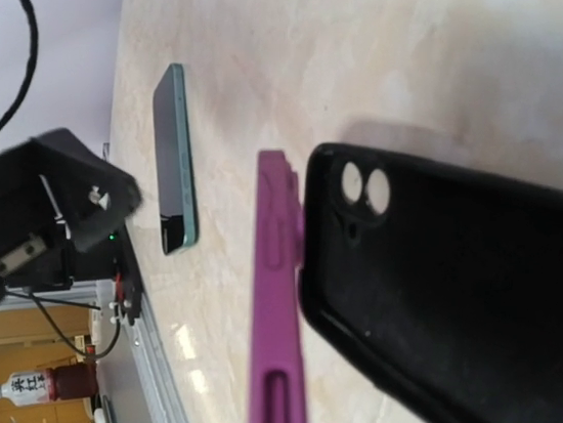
Which is nearer to us in this shot, the spot at (463, 374) or the spot at (308, 279)?
[A] the spot at (308, 279)
[B] the spot at (463, 374)

[B]

Pick the nearer of the spot at (207, 223) and the spot at (263, 411).
[A] the spot at (263, 411)
[B] the spot at (207, 223)

[A]

What distance is there between the spot at (207, 223) and the spot at (463, 374)?
[A] 9 inches
[B] 2 inches
[C] 3 inches
[D] 5 inches

[A]

Is the spot at (70, 212) more distant from the camera than 20 inches?
[A] No
[B] Yes

[A]

I want the one farther from the camera, the spot at (444, 234) or the spot at (204, 42).
[A] the spot at (204, 42)
[B] the spot at (444, 234)

[A]

Find the real distance, not the image one, between the spot at (308, 279) and the spot at (70, 212).
[A] 10 inches
[B] 6 inches

[B]

Quick check: how far is the spot at (263, 411) from the spot at (204, 42)?
[A] 7 inches
[B] 4 inches
[C] 13 inches

[C]

